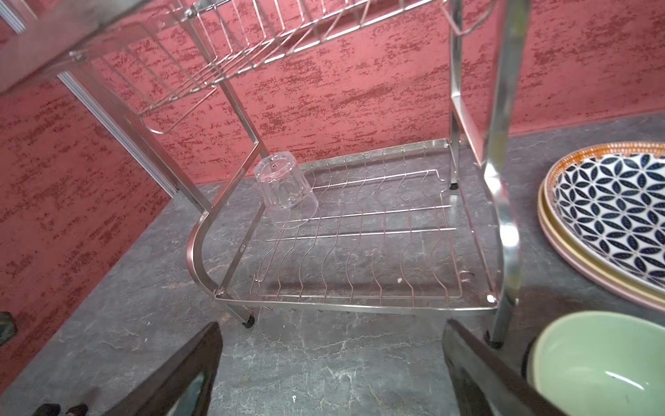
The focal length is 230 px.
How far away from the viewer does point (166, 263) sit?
1.658ft

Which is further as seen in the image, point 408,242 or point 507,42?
point 408,242

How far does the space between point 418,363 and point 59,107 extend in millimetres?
863

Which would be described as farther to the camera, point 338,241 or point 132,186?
point 132,186

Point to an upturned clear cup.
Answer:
(284, 191)

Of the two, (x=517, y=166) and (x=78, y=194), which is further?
(x=78, y=194)

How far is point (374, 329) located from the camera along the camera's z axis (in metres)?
0.289

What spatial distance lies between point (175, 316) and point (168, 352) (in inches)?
2.20

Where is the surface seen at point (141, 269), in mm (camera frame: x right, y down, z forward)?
(-415, 139, 518)

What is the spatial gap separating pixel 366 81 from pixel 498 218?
1.204 ft

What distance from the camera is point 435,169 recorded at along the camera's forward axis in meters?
0.446

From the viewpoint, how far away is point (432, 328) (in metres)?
0.271

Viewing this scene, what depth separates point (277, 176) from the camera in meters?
0.334

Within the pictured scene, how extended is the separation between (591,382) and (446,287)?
13.0 cm

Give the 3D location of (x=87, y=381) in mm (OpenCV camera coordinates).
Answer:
(-377, 263, 366)

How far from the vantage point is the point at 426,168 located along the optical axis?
0.454 meters

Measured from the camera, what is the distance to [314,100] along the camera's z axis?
1.637 ft

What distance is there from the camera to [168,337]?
0.375 metres
